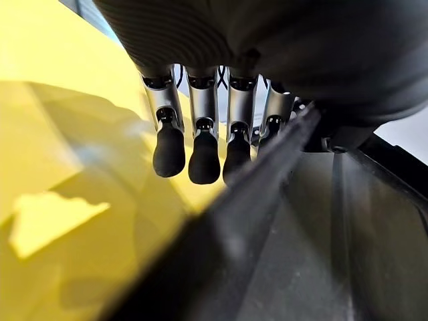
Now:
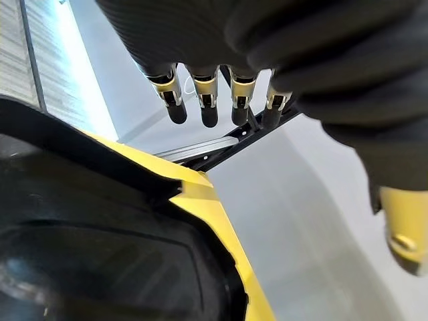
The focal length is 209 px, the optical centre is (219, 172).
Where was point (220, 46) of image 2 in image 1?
on the gripper
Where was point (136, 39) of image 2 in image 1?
on the gripper
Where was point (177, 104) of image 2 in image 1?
on the gripper
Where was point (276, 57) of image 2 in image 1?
on the gripper
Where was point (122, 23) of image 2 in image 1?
on the gripper
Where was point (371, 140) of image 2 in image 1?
on the gripper
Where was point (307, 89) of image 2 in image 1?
on the gripper
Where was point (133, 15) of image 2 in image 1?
on the gripper
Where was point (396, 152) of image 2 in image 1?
on the gripper
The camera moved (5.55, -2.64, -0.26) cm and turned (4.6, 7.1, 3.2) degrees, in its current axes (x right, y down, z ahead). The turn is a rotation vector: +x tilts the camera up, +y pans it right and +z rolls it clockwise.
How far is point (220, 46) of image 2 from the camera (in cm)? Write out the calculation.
Same point in image 1: it moves with the camera, so can't triangulate
Depth by eye ≈ 7.3 cm
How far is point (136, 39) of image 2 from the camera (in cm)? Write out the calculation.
Same point in image 1: it moves with the camera, so can't triangulate
Depth by eye ≈ 7.6 cm
